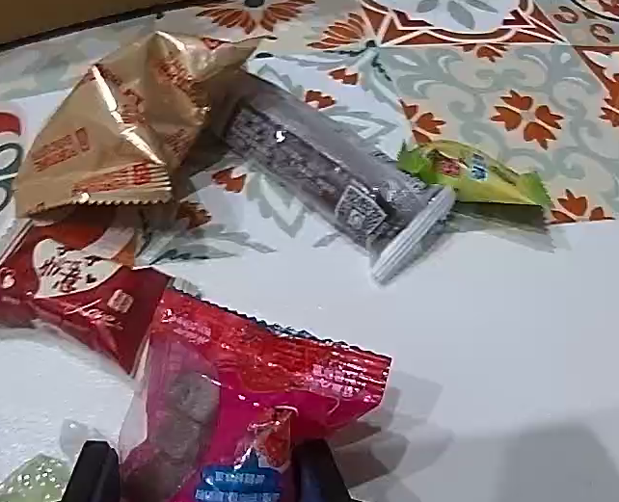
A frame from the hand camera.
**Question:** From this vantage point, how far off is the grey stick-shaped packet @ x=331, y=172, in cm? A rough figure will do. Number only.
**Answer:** 17

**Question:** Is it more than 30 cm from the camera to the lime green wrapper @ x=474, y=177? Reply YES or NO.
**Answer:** NO

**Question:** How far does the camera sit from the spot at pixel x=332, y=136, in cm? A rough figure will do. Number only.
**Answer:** 17

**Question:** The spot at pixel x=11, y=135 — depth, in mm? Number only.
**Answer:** 212

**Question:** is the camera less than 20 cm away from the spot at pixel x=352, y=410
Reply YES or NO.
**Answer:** YES

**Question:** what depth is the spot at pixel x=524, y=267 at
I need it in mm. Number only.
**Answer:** 167

